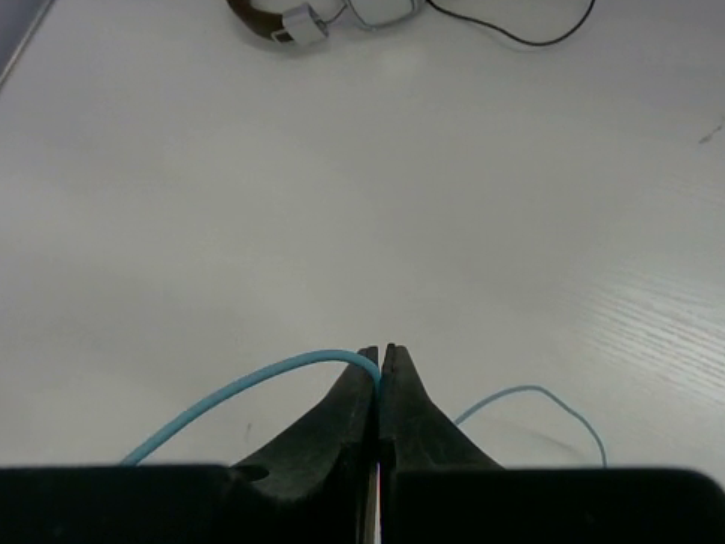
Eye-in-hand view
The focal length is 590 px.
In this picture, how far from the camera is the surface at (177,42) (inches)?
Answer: ~22.4 inches
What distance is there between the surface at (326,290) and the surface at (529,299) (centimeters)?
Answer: ~14.9 centimeters
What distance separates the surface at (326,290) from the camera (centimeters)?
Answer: ~44.5 centimeters
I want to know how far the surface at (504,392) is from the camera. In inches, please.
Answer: ~15.0 inches
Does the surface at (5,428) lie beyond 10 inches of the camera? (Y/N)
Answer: Y
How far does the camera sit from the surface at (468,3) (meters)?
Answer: ~0.476 meters
